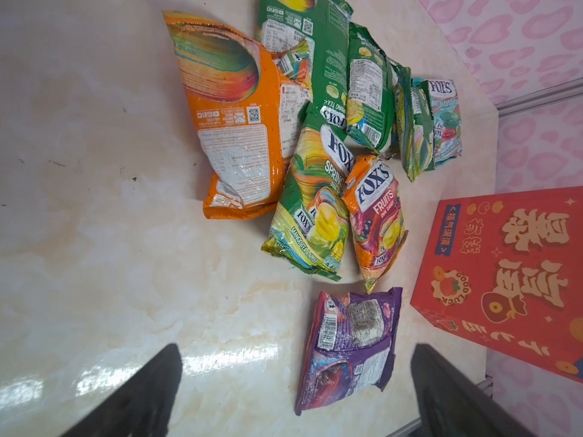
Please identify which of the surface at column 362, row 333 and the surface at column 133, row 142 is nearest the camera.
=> The surface at column 133, row 142
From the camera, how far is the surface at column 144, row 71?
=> 7.7 inches
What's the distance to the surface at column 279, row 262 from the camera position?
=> 10.5 inches
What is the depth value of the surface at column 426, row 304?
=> 15.6 inches
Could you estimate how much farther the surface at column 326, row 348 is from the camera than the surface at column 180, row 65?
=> 3.7 inches
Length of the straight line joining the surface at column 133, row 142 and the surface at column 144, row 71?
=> 2.1 inches
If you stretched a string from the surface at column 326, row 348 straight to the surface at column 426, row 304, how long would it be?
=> 8.7 inches
